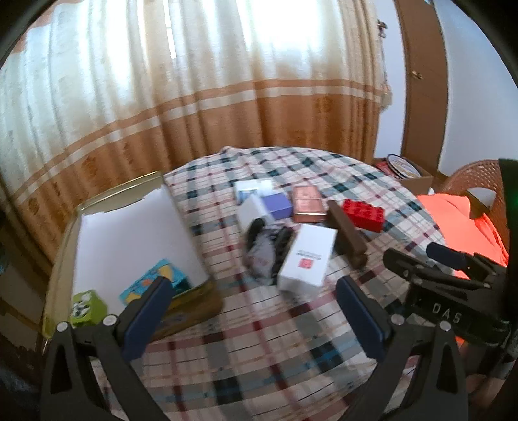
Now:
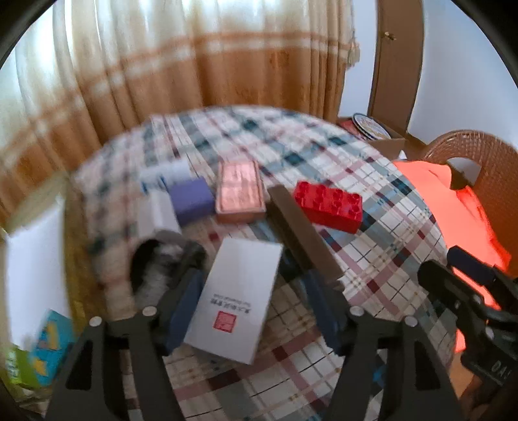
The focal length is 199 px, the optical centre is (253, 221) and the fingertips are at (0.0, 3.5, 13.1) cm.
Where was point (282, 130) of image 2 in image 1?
[331, 167]
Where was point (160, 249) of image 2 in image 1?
[265, 227]
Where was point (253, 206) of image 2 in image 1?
[319, 211]
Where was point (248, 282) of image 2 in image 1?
[319, 245]
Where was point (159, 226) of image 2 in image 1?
[263, 214]
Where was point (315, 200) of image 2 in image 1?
[355, 210]
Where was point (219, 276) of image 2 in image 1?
[302, 242]
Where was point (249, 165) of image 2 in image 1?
[313, 188]
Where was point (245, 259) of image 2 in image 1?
[317, 234]
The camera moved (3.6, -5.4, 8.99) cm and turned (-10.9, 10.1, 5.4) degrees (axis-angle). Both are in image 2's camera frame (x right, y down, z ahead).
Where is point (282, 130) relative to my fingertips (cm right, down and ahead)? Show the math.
In image 1: (331, 167)
Lens distortion: small
Corrected for the turn = (331, 167) rotated by (10.9, -10.1, -5.4) degrees = (290, 122)
Parallax in x = 290 − 282 = 8 px, too small to triangulate
Depth by eye ≈ 25.9 cm
Right of the camera ≈ 4.1 cm
Down from the camera ≈ -12.8 cm
Offset = (right, down, depth) − fingertips = (4.1, -12.8, 25.9) − (0.0, 3.5, 13.1) = (4.1, -16.3, 12.8) cm
Between the fingers? no
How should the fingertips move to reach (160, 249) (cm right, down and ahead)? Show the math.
In image 1: (265, 227)
Lens distortion: too large to triangulate
Depth by eye ≈ 12.3 cm
Right of the camera ≈ -6.3 cm
Down from the camera ≈ 1.9 cm
Offset = (right, down, depth) − fingertips = (-6.3, 1.9, 12.3) − (0.0, 3.5, 13.1) = (-6.3, -1.6, -0.8) cm
Between the fingers? no
